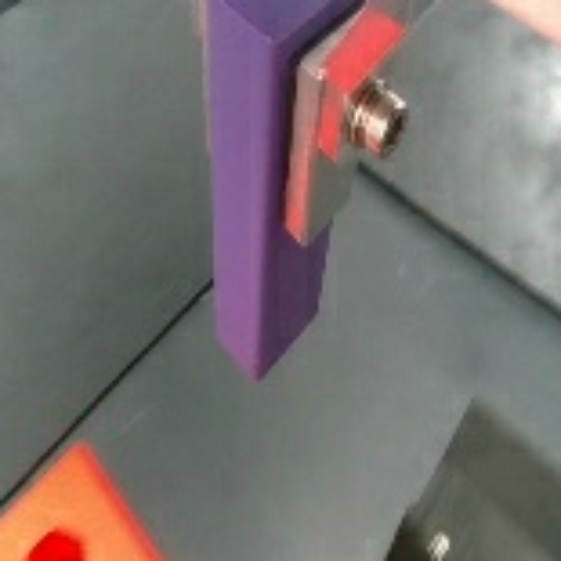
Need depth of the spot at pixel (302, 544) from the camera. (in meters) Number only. 0.378
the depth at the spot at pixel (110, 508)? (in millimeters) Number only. 332
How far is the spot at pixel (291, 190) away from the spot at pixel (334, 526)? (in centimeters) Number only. 28.3
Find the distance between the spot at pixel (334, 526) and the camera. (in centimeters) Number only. 38.6
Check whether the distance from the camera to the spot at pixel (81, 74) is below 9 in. Nope.
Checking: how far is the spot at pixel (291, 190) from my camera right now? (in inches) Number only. 5.6
